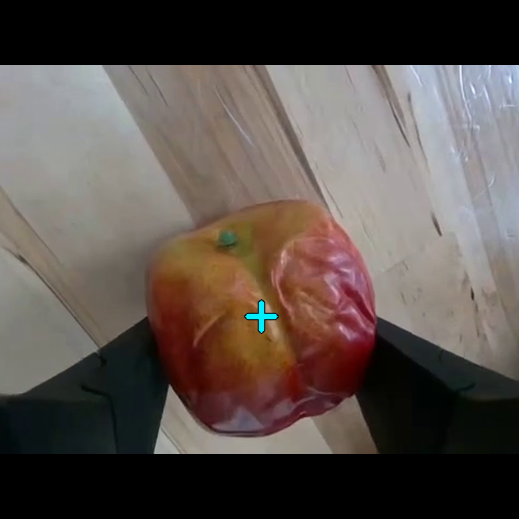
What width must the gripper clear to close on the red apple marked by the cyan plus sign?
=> approx. 53 mm
